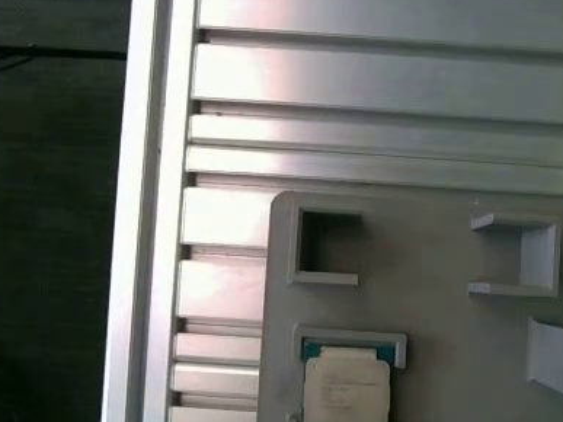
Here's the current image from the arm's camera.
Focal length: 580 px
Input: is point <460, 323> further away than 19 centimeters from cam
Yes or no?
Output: yes
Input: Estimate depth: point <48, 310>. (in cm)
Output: 118.2 centimeters
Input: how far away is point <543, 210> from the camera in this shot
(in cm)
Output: 30.3 centimeters
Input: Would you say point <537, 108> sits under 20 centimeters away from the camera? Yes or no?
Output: no
